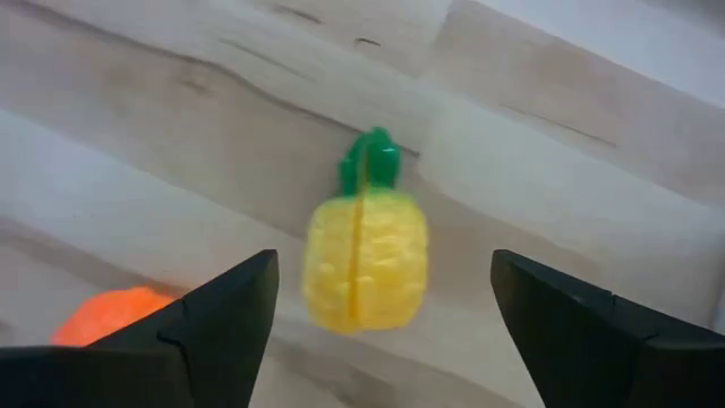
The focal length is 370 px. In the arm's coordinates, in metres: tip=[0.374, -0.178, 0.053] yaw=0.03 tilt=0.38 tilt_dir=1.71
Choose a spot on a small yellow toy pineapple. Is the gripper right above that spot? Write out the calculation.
Small yellow toy pineapple: at (366, 256)
Spot straight below the gripper: (395, 258)
Offset right in the image ≈ -0.010 m
Offset up in the image ≈ 0.000 m
Image right, in the arm's axes = (cos(yaw), sin(yaw)) = (cos(0.03), sin(0.03)) = (1.000, 0.030)
Image up, in the arm's axes = (-sin(yaw), cos(yaw)) = (-0.030, 1.000)
Move = offset right × image right + offset up × image up = -0.010 × (1.000, 0.030) + 0.000 × (-0.030, 1.000) = (-0.010, 0.000) m
New position = tip + move = (0.374, -0.178) + (-0.010, 0.000) = (0.364, -0.178) m
Distance to move = √((-0.010)² + 0.000²) = 0.010 m
Lined up (within 0.02 m)? 0.010 < 0.02, so yes
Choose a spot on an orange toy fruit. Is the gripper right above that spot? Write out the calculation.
Orange toy fruit: at (117, 307)
Spot straight below the gripper: (395, 258)
Offset right in the image ≈ -0.106 m
Offset up in the image ≈ -0.021 m
Image right, in the arm's axes = (cos(yaw), sin(yaw)) = (cos(0.03), sin(0.03)) = (1.000, 0.030)
Image up, in the arm's axes = (-sin(yaw), cos(yaw)) = (-0.030, 1.000)
Move = offset right × image right + offset up × image up = -0.106 × (1.000, 0.030) + (-0.021) × (-0.030, 1.000) = (-0.105, -0.024) m
New position = tip + move = (0.374, -0.178) + (-0.105, -0.024) = (0.269, -0.202) m
Distance to move = √((-0.105)² + (-0.024)²) = 0.108 m
Lined up (within 0.02 m)? 0.108 ≥ 0.02, so no
